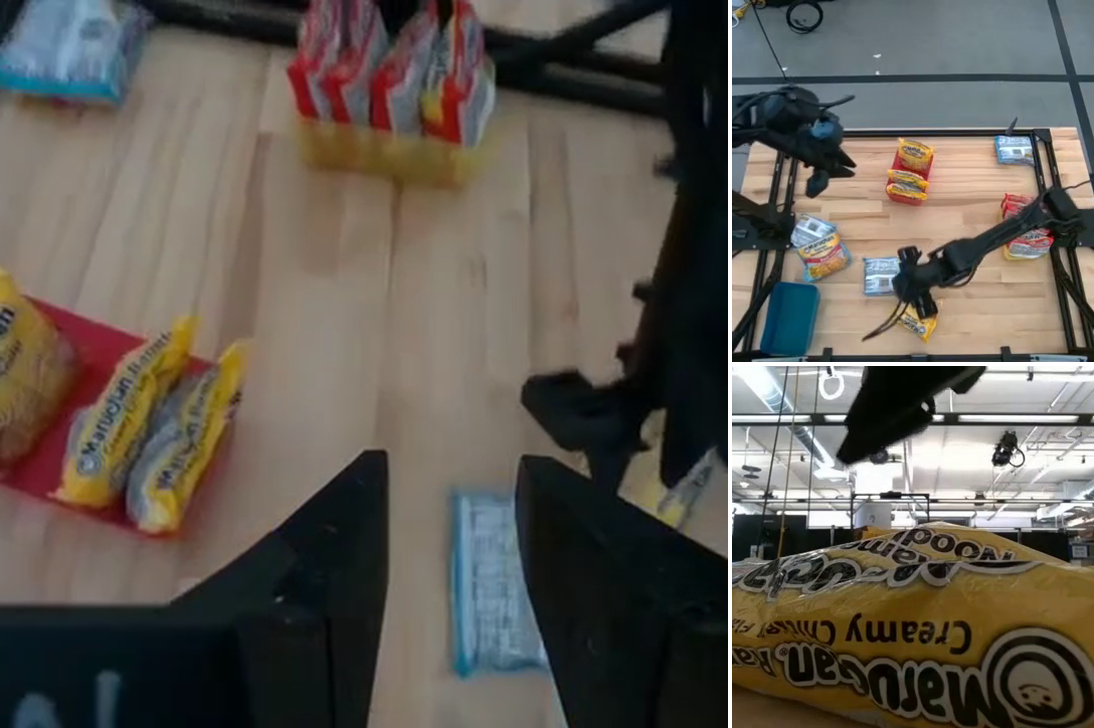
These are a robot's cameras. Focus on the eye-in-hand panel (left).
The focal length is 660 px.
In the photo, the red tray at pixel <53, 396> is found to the left of the gripper.
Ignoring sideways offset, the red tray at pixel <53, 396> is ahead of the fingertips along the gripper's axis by 32.5 cm.
